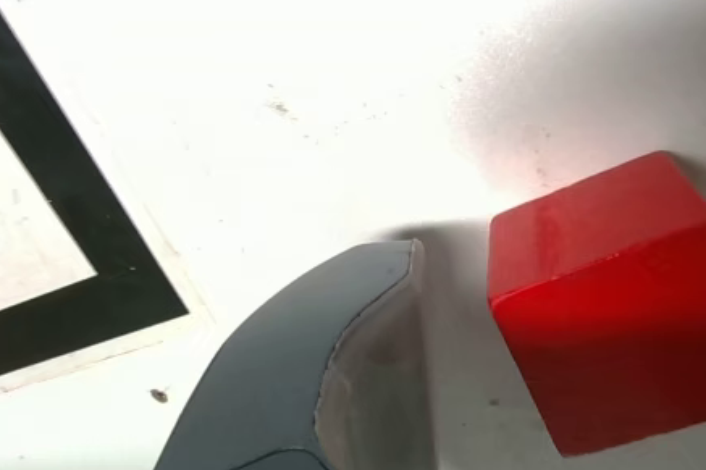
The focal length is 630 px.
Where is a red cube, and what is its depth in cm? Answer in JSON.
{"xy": [613, 297], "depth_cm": 10.6}
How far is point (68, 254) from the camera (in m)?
0.163
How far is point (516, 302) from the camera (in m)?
0.109
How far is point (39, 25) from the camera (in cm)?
13.5
